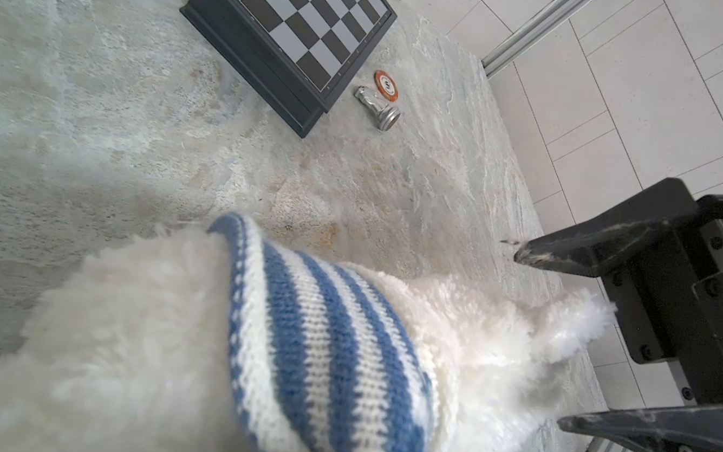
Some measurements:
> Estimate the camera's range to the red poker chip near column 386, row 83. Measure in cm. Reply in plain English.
From the viewpoint of this photo, the red poker chip near column 386, row 83 is 48.2 centimetres away.
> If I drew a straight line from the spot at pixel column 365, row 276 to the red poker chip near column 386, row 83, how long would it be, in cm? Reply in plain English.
The estimated distance from the red poker chip near column 386, row 83 to the spot at pixel column 365, row 276 is 41.2 centimetres.
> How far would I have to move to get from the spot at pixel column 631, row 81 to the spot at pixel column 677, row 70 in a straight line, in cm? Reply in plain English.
The direct distance between the spot at pixel column 631, row 81 and the spot at pixel column 677, row 70 works out to 6.7 centimetres.
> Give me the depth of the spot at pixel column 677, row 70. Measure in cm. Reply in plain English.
Measured from the camera, the spot at pixel column 677, row 70 is 62.4 centimetres away.
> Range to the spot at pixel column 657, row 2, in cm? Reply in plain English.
The spot at pixel column 657, row 2 has a depth from the camera of 64.9 centimetres.
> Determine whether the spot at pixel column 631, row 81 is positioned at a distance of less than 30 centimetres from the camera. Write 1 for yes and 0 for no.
0
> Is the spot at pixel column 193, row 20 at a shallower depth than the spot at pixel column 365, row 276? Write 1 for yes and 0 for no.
0
